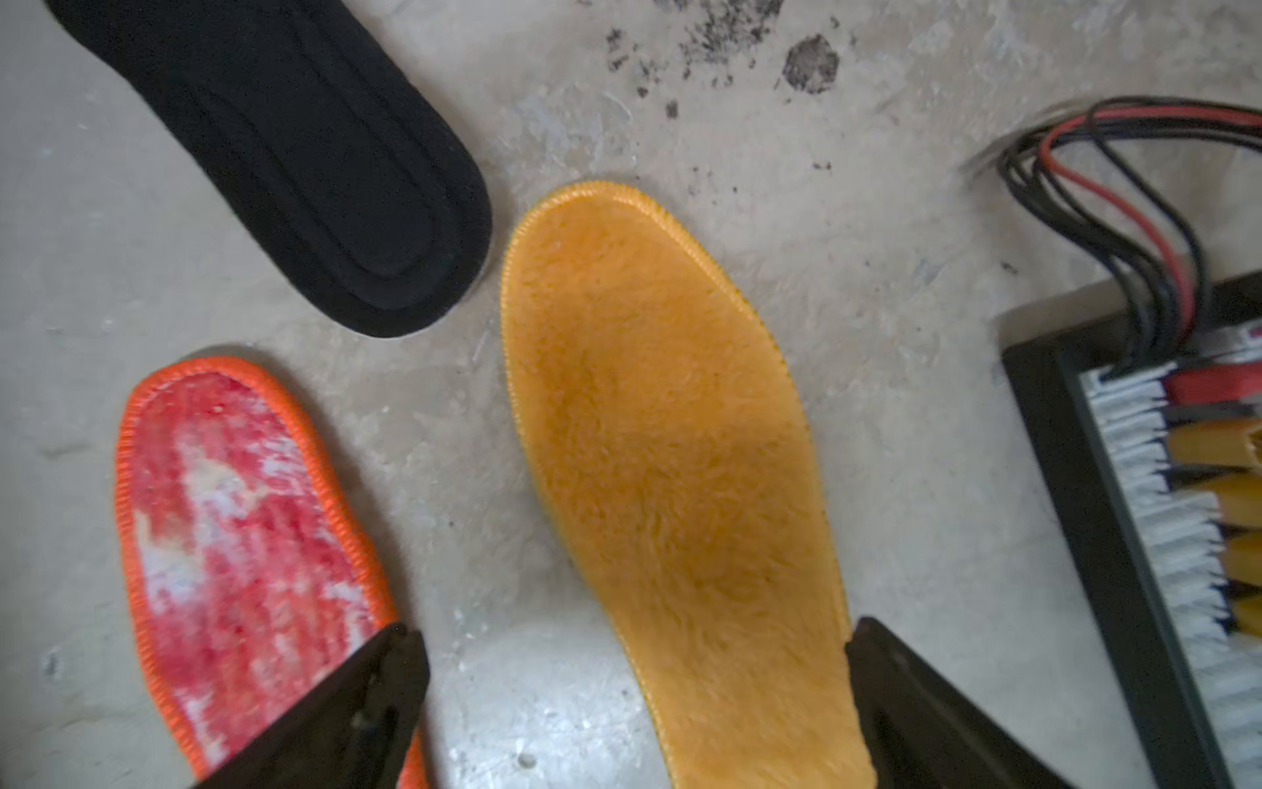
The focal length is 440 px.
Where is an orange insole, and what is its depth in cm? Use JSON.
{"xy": [663, 431], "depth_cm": 12.9}
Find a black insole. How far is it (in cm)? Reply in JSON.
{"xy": [335, 160], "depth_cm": 14.1}
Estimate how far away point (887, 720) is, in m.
0.082
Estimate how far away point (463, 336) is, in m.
0.142
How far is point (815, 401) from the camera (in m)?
0.133
